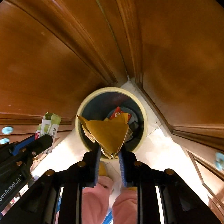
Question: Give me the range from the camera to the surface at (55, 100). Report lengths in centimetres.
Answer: 34.5 centimetres.

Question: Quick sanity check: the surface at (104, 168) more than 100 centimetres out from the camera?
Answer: Nope.

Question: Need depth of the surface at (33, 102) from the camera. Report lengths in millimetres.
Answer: 271 millimetres.

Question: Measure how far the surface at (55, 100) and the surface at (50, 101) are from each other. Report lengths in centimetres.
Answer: 2.0 centimetres.

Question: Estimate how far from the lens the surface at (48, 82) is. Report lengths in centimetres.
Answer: 26.2 centimetres.

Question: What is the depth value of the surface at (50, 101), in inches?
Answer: 13.1 inches.

